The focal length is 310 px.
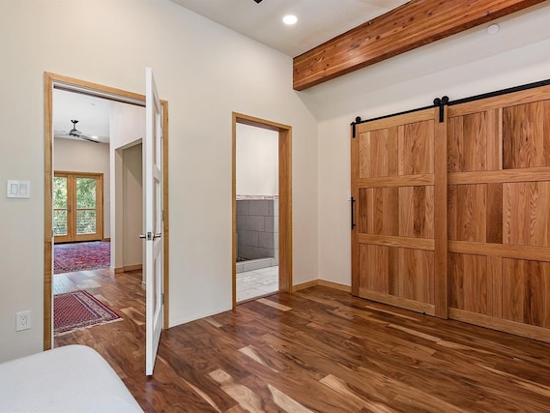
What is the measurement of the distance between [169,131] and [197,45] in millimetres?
955

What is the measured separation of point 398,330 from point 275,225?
318 centimetres

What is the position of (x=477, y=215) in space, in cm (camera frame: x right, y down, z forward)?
(194, 8, 290)

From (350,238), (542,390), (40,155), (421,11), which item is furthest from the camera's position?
(350,238)

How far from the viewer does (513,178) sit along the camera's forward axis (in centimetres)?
267

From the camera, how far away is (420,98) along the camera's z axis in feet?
10.9

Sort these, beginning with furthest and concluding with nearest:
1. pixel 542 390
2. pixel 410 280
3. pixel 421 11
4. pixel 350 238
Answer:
pixel 350 238 > pixel 410 280 > pixel 421 11 > pixel 542 390

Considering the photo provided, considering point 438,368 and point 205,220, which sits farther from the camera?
point 205,220

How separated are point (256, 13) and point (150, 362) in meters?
3.18

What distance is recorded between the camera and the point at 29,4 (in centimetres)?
216

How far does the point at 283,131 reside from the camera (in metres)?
4.03

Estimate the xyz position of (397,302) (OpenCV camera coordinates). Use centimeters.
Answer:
(138, 108, 342)

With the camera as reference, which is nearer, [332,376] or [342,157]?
[332,376]

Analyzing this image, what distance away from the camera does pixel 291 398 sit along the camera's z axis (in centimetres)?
181

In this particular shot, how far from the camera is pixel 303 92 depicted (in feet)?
13.7

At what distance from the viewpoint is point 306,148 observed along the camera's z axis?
4236 mm

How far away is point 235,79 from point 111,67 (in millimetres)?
1280

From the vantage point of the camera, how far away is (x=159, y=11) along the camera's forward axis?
2.81 meters

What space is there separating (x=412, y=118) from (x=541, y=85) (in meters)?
1.08

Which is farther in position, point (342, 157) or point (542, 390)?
point (342, 157)

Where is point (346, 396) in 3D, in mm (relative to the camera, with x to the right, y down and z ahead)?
(432, 1142, 1833)

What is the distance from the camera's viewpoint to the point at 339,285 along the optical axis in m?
4.10

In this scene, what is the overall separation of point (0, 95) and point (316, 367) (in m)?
2.84
